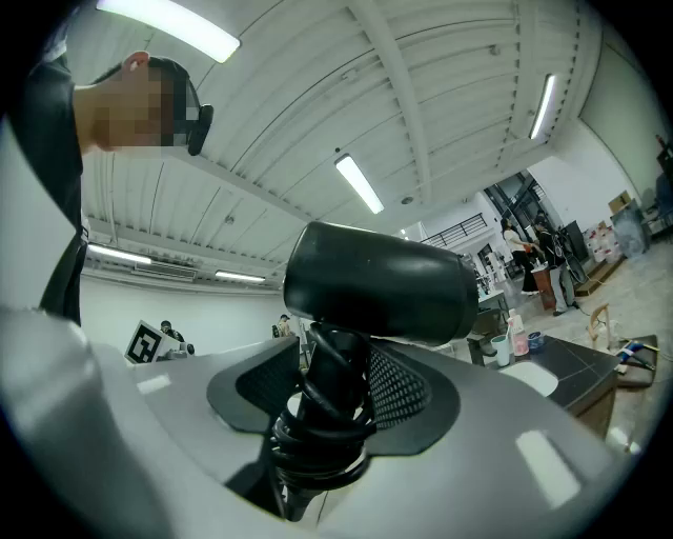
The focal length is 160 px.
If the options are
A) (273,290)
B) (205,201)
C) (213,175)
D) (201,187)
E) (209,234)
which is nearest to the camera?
(213,175)

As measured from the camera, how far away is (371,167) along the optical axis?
6.478 feet

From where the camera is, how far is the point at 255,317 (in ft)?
15.240

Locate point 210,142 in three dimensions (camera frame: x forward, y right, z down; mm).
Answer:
(1105, -1245, -1219)

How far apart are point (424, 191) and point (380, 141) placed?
1.397 meters

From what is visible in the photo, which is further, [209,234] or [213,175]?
[209,234]

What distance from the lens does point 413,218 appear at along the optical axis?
322.4cm

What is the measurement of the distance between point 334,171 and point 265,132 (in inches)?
38.28

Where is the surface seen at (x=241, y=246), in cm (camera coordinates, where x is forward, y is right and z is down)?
(292.3, -189.5, -35.9)

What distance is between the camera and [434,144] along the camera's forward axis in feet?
5.588

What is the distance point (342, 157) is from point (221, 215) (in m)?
1.917

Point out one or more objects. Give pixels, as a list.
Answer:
- hair dryer [378,279]

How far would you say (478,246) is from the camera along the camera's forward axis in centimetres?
660.7

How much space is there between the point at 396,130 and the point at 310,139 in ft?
3.357

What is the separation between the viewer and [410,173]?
2185 mm

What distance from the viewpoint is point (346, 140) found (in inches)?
60.33

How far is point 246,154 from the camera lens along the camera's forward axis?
137.7 cm

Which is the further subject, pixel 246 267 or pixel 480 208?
pixel 480 208
